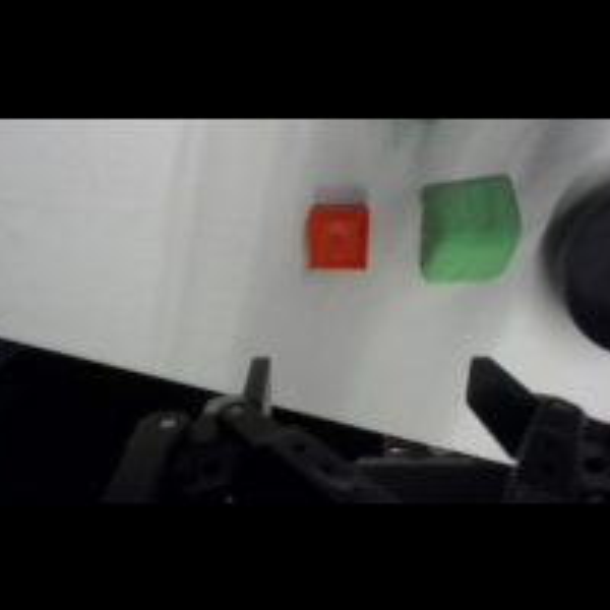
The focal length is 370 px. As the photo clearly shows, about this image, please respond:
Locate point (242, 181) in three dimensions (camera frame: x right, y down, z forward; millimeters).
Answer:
(-65, -129, 390)

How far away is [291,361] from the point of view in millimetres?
457

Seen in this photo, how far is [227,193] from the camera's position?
39.6 cm

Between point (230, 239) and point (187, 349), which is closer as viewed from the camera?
point (230, 239)

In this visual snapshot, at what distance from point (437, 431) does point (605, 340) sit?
0.700ft

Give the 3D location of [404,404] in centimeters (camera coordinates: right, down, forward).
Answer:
(12.5, 12.6, 46.1)

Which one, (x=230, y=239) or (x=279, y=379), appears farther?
(x=279, y=379)

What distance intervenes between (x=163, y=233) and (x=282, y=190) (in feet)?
0.473

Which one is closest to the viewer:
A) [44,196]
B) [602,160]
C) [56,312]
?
[602,160]

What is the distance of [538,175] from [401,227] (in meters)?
0.135

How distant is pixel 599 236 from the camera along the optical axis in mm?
364

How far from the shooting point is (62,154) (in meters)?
0.400

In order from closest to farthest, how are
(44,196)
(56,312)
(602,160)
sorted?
(602,160)
(44,196)
(56,312)

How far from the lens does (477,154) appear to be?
0.357 metres

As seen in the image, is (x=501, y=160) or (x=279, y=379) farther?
(x=279, y=379)

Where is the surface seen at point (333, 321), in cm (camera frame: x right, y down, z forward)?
(3.4, 2.0, 43.3)

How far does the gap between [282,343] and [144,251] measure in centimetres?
19.2

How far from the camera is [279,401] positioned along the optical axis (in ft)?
1.572

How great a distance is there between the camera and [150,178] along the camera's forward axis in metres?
0.399

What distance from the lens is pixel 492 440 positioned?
18.41 inches

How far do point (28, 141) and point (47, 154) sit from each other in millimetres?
21

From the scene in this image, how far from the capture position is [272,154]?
37.7cm

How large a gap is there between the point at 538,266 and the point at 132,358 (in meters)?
0.490
